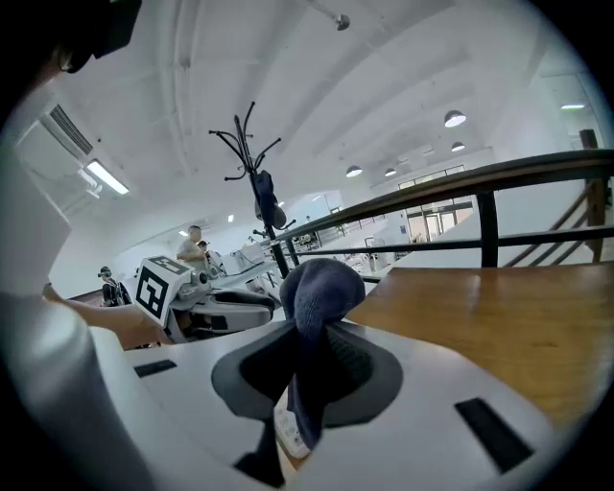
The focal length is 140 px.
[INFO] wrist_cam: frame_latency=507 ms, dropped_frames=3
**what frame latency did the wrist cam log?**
The logged frame latency was 507 ms.

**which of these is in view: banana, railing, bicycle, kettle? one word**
Railing

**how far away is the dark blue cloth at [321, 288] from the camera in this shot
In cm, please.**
I'd estimate 10cm.

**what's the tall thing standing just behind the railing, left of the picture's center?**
a black coat stand

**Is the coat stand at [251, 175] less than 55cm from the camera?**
No.

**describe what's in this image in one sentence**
A gripper holds a dark blue piece of fabric near a wooden surface and a railing, in a bright white room with a coat stand and a few people in the background.

